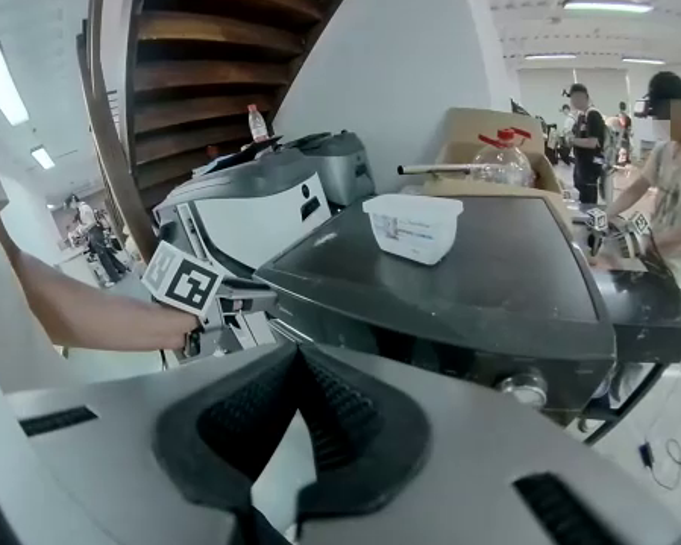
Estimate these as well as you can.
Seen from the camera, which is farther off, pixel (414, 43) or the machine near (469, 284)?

Pixel (414, 43) is further away.

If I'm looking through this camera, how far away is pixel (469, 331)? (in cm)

26.0cm from the camera.

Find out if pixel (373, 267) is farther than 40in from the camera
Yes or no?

no

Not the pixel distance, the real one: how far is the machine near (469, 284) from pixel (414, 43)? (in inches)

I get 61.1in.

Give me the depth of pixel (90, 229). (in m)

Pixel (90, 229) sits about 2.236m away.

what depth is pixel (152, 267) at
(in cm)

That's 23.7cm.

